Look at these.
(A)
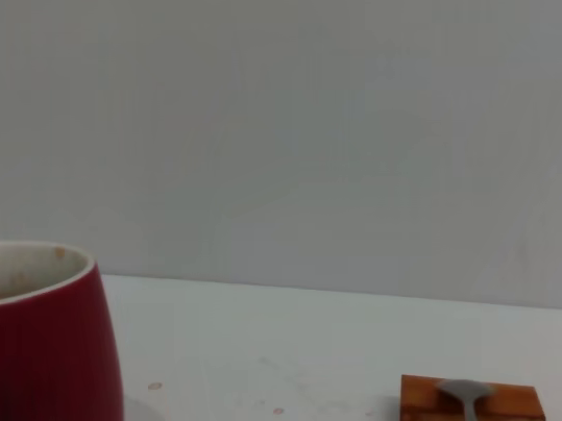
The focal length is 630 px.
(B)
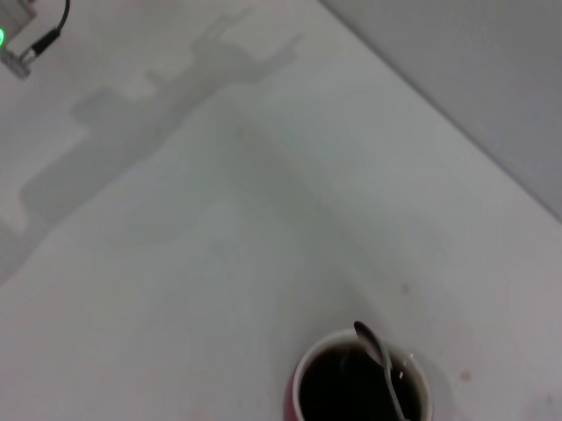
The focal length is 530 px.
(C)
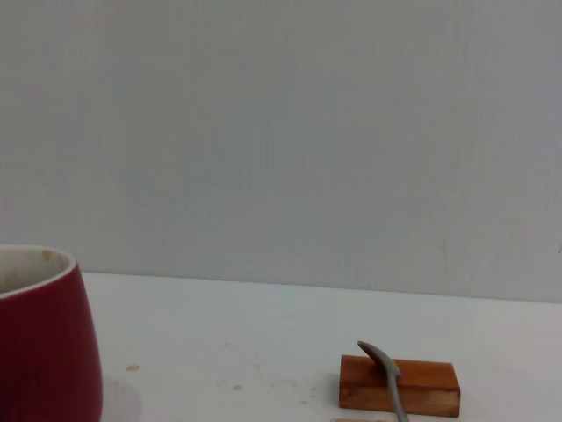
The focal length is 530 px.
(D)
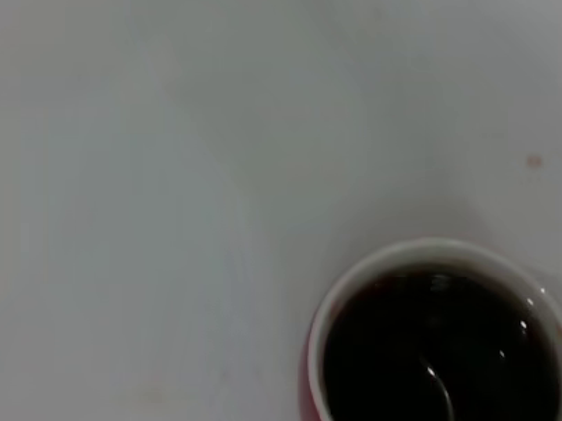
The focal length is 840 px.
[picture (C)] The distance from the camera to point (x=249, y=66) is 16.2 inches.
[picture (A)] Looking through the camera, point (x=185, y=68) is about 17.2 inches away.
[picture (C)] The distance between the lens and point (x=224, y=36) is 16.1 inches.
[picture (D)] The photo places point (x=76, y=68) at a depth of 15.3 inches.
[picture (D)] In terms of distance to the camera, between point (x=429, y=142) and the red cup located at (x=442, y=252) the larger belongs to point (x=429, y=142).
